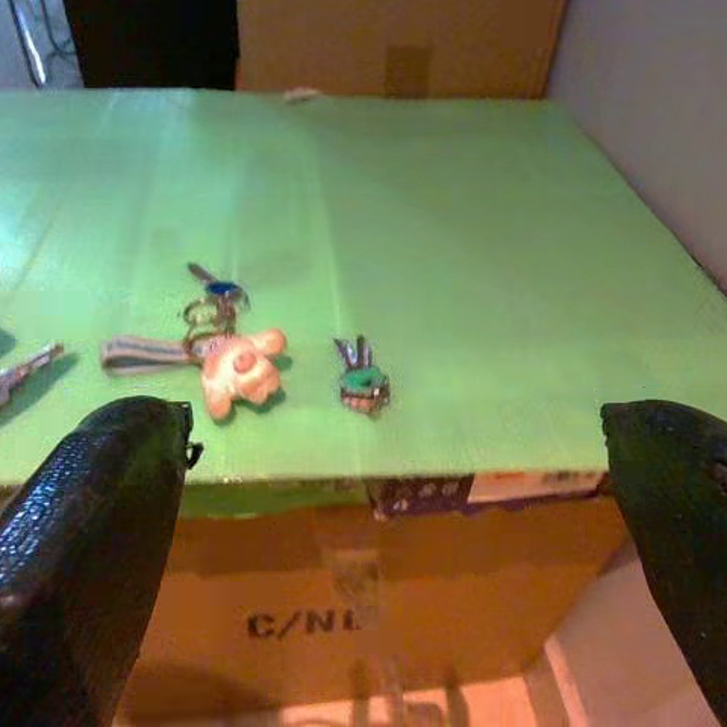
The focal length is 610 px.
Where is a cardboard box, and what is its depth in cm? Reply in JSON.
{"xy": [406, 49], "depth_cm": 55.4}
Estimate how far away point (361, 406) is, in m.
0.292
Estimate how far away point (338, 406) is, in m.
0.293
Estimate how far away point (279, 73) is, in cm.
56.2
